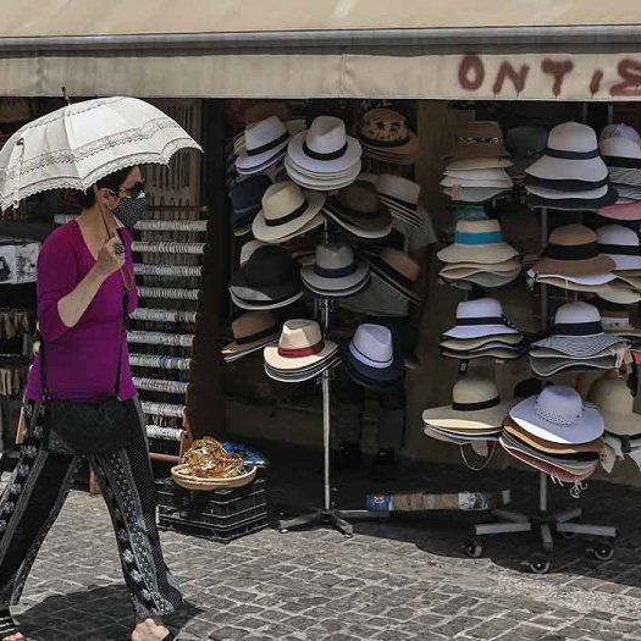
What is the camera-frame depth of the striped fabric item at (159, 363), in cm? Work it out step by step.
Edge pixels: (128, 359), (189, 364)
Real size across the view ~ 35.7 cm
Apparent size = sqrt((189 - 128)**2 + (364 - 359)**2) = 61 px
Focal length ~ 1410 px
Distance from the camera = focal length * real size / apparent size = 1410 * 35.7 / 61 = 825.2 cm
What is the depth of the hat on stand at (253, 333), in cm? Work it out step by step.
Edge pixels: (221, 349), (279, 320)
Real size across the view ~ 36.3 cm
Apparent size = sqrt((279 - 221)**2 + (349 - 320)**2) = 65 px
Distance from the camera = focal length * real size / apparent size = 1410 * 36.3 / 65 = 787.4 cm
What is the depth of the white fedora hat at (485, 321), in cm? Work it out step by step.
Edge pixels: (442, 335), (516, 327)
Real size across the view ~ 36.9 cm
Apparent size = sqrt((516 - 442)**2 + (335 - 327)**2) = 74 px
Distance from the camera = focal length * real size / apparent size = 1410 * 36.9 / 74 = 703.1 cm
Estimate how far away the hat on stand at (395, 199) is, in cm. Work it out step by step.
Edge pixels: (396, 175), (396, 220)
Real size across the view ~ 24.9 cm
Apparent size = 220 - 175 = 45 px
Distance from the camera = focal length * real size / apparent size = 1410 * 24.9 / 45 = 780.2 cm
